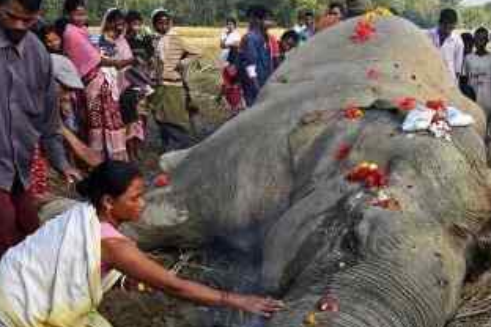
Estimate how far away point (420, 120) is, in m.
4.844
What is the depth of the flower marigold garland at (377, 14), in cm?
828.5
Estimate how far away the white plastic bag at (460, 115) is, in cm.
499.2
